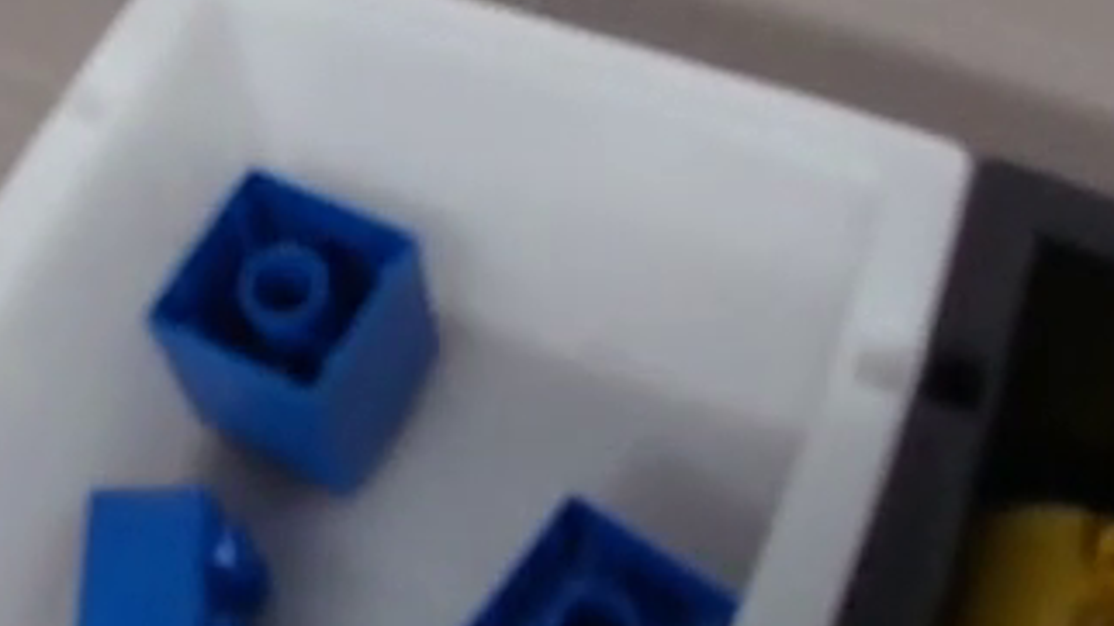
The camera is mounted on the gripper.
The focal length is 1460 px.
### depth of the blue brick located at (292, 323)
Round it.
22 centimetres

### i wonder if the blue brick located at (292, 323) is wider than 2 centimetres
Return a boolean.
true

